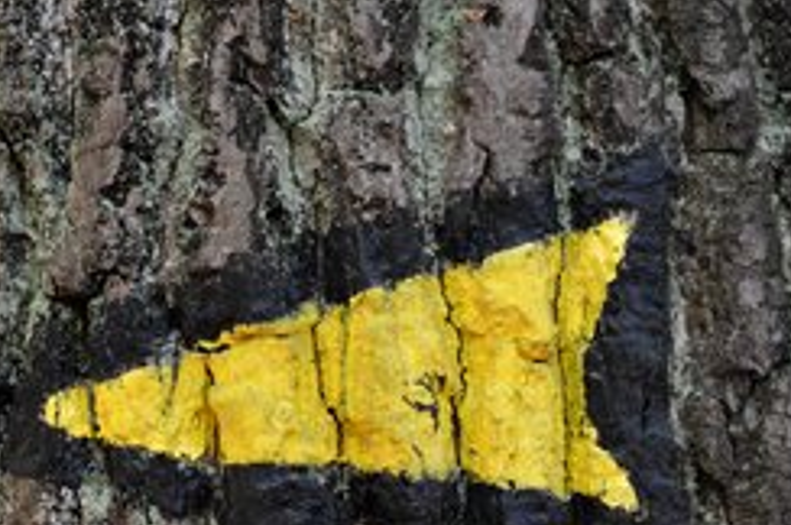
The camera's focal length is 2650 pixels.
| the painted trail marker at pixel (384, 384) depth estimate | 60 centimeters |
